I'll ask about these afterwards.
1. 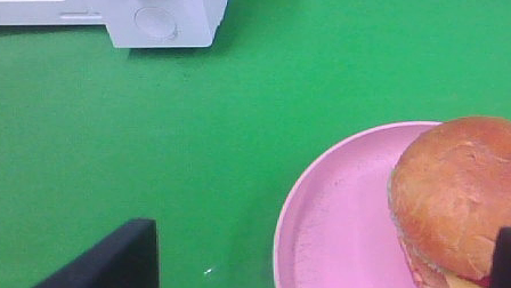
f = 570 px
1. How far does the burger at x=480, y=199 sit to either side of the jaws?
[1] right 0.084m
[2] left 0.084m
1
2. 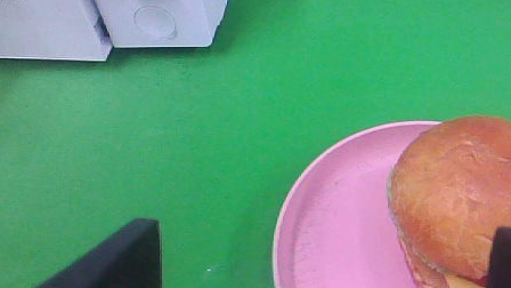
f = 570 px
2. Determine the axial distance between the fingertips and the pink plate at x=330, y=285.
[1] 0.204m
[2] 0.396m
1
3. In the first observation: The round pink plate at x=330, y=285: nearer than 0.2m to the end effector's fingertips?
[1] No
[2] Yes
1
